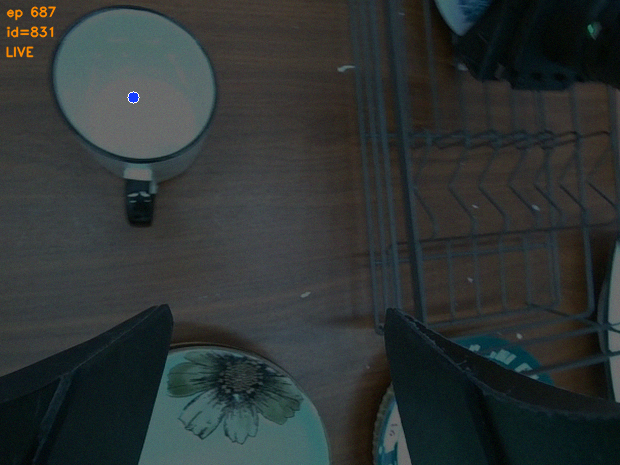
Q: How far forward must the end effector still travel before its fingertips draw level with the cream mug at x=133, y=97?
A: Something like 7.6in.
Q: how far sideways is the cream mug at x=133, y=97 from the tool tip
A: Close to 4.3in left.
